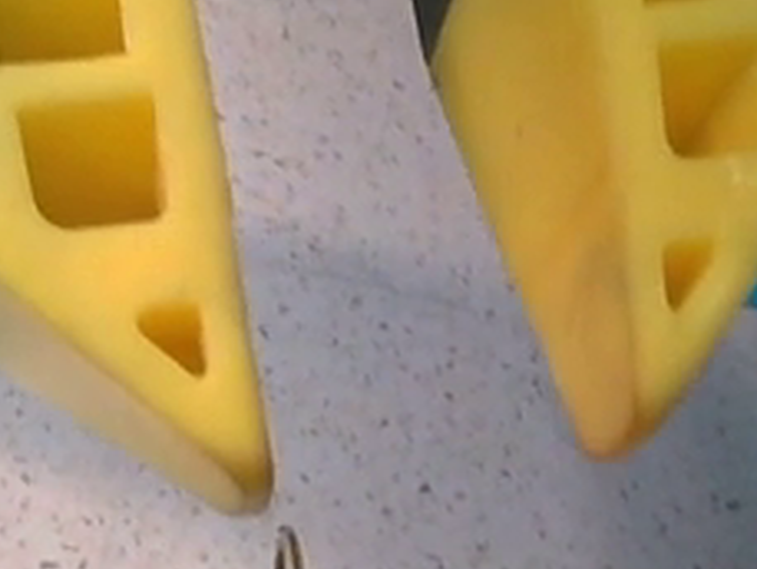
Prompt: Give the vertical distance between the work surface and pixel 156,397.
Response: ~29.1 centimeters

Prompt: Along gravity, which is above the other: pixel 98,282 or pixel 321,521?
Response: pixel 98,282

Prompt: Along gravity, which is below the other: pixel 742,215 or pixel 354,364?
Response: pixel 354,364

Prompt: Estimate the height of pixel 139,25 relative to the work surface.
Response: ~30.8 centimeters

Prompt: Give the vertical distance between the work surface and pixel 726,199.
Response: ~29.7 centimeters

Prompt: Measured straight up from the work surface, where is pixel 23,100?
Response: ~30.5 centimeters

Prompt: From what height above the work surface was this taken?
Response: ~37.6 centimeters

